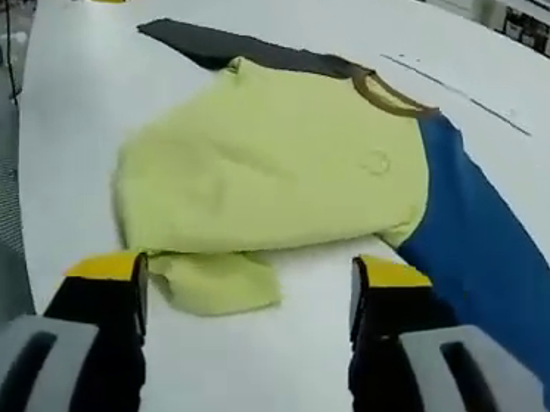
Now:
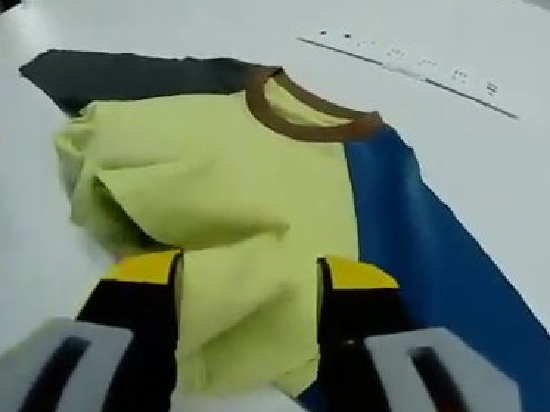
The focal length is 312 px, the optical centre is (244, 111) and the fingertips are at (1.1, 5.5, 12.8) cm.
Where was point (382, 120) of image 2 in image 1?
[441, 113]
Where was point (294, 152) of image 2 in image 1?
[386, 119]
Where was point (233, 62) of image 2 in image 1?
[340, 59]
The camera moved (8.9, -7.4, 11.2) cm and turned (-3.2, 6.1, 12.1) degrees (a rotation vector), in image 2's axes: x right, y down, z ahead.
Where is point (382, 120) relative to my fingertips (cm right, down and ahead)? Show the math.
In image 1: (441, 113)
Lens distortion: too large to triangulate
Estimated depth ≈ 24.9 cm
Right of the camera ≈ 11.8 cm
Down from the camera ≈ 0.7 cm
From the fingertips = (right, down, depth) - fingertips = (11.8, 0.7, 24.9) - (1.1, 5.5, 12.8) = (10.7, -4.8, 12.1) cm
If I closed now, would that point be between the fingertips? no
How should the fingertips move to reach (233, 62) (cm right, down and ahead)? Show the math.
In image 1: (340, 59)
Lens distortion: too large to triangulate
Estimated depth ≈ 35.3 cm
Right of the camera = (x - centre x) × depth / focal length = (233 - 244) × 35.3 / 312 = -1.2 cm
Down from the camera = (y - centre y) × depth / focal length = (62 - 111) × 35.3 / 312 = -5.5 cm
From the fingertips = (right, down, depth) - fingertips = (-1.2, -5.5, 35.3) - (1.1, 5.5, 12.8) = (-2.3, -11.0, 22.5) cm
If I closed now, would that point be between the fingertips? no
